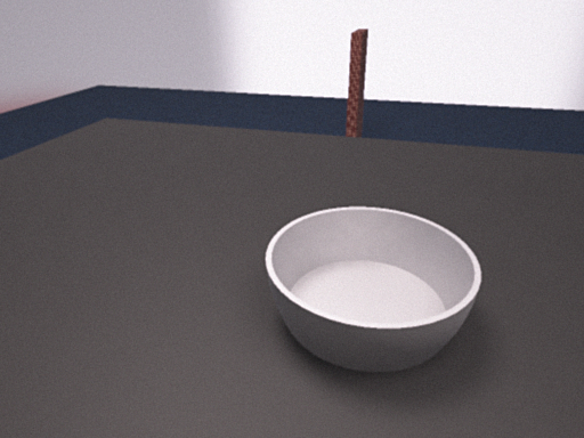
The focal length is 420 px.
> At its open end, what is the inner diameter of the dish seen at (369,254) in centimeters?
Roughly 13cm.
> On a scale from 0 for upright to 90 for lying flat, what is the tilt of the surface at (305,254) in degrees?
Roughly 17 degrees.
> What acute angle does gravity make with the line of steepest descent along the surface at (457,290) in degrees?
Roughly 15 degrees.
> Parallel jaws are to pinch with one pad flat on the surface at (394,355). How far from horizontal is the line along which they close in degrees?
Roughly 14 degrees.
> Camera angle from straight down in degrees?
Roughly 61 degrees.
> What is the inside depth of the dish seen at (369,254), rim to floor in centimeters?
Roughly 4cm.
